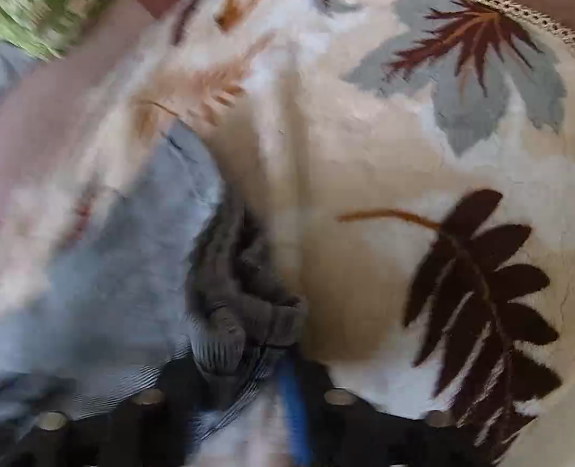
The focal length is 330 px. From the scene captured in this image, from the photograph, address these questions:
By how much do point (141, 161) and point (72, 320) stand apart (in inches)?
5.52

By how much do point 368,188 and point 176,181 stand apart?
0.116 metres

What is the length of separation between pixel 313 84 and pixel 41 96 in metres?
0.616

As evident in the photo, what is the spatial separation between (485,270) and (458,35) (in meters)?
0.131

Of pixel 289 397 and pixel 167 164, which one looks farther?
pixel 167 164

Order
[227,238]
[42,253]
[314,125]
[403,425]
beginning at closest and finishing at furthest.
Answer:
[403,425], [227,238], [314,125], [42,253]

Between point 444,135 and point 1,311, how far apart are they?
1.722 feet

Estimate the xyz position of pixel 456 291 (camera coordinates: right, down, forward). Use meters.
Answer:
(0.061, 0.020, 0.104)

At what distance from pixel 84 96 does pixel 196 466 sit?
660 mm

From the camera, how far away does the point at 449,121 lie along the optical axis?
127 millimetres

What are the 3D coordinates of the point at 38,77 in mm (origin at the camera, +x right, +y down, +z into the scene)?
(-477, -323, 452)

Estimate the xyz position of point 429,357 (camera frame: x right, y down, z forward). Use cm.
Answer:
(5.0, 4.1, 9.9)

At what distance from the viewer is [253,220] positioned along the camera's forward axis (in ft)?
0.514

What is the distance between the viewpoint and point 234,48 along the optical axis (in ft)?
0.850

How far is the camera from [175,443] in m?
0.065

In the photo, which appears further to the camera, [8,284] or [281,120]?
[8,284]

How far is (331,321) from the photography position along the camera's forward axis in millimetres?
121

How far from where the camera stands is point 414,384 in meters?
0.098

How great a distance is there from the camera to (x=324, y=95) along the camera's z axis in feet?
0.563

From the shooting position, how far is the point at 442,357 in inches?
3.83

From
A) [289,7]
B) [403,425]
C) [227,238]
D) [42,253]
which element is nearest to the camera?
[403,425]

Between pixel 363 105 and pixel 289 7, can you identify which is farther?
pixel 289 7

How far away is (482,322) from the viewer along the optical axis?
95 mm
